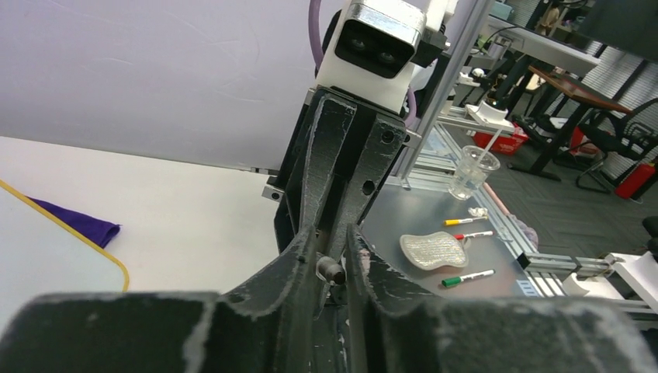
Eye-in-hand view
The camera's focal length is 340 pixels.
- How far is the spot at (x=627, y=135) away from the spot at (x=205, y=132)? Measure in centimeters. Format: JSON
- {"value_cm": 400}
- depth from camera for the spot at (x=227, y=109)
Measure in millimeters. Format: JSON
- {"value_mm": 728}
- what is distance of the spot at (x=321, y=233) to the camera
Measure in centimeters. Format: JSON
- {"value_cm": 20}
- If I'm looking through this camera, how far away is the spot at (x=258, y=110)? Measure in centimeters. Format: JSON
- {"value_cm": 74}
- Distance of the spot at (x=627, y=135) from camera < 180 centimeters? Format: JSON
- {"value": false}
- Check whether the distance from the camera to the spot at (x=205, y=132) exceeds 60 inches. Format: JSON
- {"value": false}
